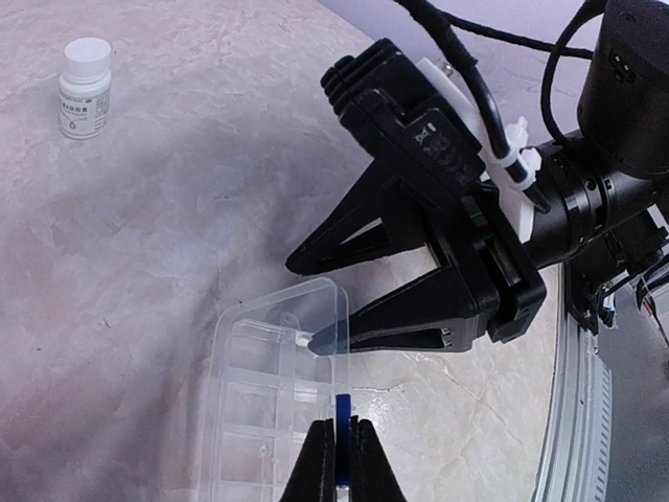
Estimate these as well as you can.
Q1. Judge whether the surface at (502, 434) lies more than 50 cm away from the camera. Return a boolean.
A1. false

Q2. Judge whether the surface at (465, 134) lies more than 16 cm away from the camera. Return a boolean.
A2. false

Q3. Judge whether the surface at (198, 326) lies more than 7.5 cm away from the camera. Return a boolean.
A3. true

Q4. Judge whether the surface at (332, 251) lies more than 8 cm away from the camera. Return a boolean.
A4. true

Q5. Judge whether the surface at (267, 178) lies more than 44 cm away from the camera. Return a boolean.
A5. false

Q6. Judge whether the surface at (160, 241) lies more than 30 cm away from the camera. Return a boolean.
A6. false

